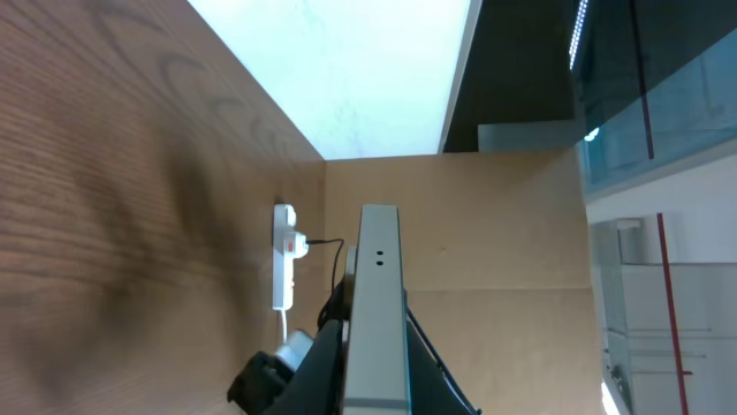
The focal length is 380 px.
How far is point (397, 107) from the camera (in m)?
0.826
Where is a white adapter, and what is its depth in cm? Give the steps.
Location: (290, 241)
Endpoints: (290, 205), (290, 307)
Size in the image = 307 - 205 = 102 px
Actual size ≈ 20.4 cm
Depth = focal length × actual size / size in the image = 380 × 20.4 / 102 = 76.0 cm
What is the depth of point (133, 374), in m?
0.356
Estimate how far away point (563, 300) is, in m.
1.031
